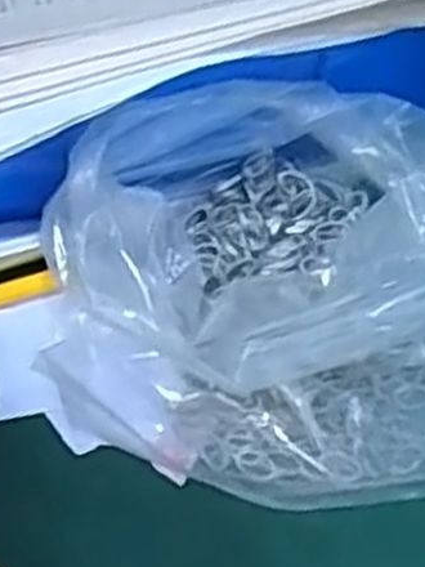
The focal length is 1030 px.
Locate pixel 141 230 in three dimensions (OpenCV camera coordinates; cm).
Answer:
(-2.6, -2.0, 37.8)

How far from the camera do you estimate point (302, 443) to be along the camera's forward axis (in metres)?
0.385

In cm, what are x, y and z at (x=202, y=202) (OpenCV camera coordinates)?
(-0.4, -3.3, 42.1)

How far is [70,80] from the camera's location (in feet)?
1.155

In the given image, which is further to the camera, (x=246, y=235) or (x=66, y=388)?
(x=246, y=235)

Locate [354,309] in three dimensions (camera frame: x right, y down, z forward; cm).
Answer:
(4.7, 0.9, 34.5)

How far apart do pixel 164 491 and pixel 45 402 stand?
5.8 cm

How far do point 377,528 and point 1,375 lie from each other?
0.507 ft

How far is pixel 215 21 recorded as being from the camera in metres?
0.362

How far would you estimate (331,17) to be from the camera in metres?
0.374

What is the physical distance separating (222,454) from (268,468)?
0.058ft

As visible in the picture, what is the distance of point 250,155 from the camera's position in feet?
1.388

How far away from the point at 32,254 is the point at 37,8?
0.104m

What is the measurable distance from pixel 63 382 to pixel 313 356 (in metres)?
0.090

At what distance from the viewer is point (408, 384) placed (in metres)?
0.403

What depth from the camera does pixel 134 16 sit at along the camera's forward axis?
36.1 cm

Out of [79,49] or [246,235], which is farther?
[246,235]

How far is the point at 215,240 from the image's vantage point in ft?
1.329

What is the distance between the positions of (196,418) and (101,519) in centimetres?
5.1

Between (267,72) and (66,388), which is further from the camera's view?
(267,72)

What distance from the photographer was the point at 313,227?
1.350 ft
